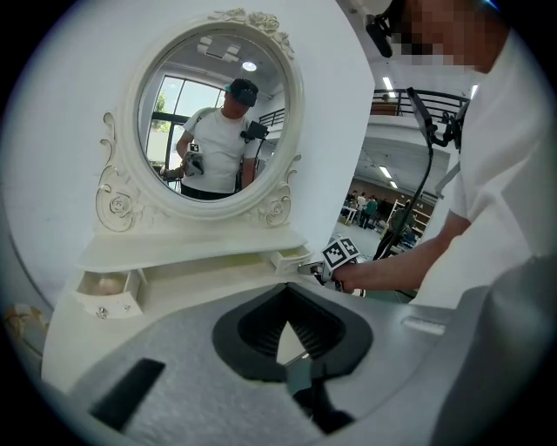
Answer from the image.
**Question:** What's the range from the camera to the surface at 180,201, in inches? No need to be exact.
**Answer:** 12in

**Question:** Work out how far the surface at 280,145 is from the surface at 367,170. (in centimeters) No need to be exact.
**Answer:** 526cm

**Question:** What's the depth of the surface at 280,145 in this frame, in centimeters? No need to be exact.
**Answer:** 44cm

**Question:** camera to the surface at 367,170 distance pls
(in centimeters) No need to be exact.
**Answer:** 421cm

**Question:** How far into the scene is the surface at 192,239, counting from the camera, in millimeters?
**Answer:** 345mm

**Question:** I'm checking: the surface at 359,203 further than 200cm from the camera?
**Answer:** yes

